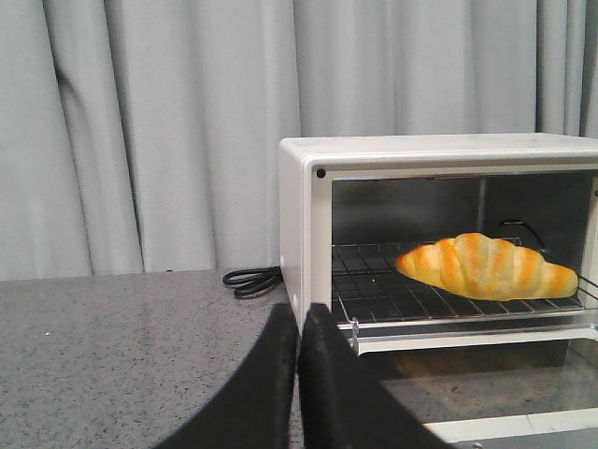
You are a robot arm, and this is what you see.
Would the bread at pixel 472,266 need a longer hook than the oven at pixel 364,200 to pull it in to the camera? no
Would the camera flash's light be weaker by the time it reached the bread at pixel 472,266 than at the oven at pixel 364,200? no
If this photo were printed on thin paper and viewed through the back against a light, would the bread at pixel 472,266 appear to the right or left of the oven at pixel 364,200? left
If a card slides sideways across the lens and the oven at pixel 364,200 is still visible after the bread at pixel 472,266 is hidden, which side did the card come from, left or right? right
